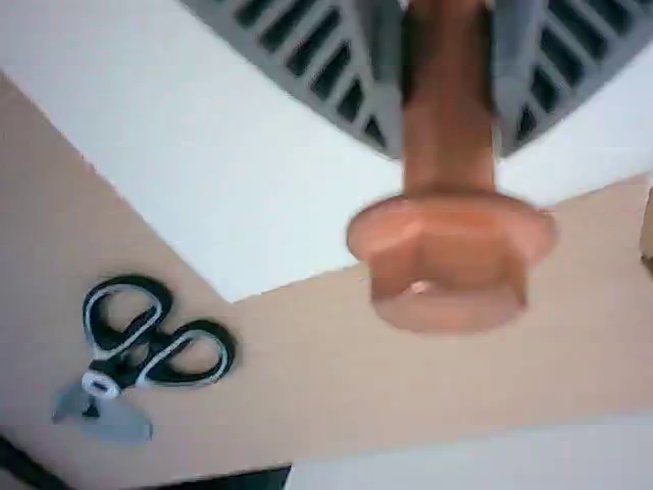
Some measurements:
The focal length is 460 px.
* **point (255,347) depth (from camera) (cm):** 31.3
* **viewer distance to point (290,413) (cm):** 30.8
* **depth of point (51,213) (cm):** 30.0
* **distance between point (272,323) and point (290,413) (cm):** 6.0
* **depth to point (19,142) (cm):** 28.8
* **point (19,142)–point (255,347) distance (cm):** 19.6
